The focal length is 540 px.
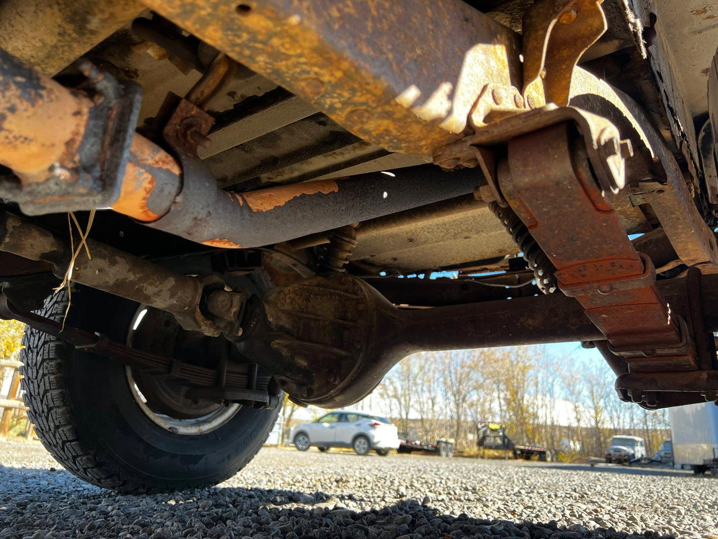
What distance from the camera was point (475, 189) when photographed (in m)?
1.29

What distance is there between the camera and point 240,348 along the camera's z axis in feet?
7.02

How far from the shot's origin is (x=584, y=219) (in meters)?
1.17

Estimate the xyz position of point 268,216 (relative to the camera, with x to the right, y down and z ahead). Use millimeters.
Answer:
(-220, -128, 1300)

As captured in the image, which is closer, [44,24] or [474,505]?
[44,24]

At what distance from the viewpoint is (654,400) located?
7.10 ft

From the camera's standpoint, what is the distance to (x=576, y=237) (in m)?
1.23

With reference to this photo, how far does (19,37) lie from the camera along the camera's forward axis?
3.26 ft

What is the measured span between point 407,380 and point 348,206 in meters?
35.3

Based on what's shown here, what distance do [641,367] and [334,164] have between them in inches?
52.5

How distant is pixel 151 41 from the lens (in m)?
1.10

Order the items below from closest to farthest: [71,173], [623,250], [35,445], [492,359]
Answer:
[71,173] → [623,250] → [35,445] → [492,359]

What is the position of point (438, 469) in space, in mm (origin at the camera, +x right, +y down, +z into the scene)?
(1184, 2991, 8047)

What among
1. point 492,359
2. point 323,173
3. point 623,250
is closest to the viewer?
point 623,250

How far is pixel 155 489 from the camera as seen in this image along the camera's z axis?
2533mm

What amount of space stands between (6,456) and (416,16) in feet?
20.3

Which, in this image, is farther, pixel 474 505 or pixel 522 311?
pixel 474 505

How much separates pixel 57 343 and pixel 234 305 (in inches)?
36.0

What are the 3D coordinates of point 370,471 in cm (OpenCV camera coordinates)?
(14, 242, 646)

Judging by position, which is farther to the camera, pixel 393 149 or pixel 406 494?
pixel 406 494

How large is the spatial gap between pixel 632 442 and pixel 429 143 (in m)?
26.7

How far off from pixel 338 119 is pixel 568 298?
138cm

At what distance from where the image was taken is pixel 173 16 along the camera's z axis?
0.79 metres
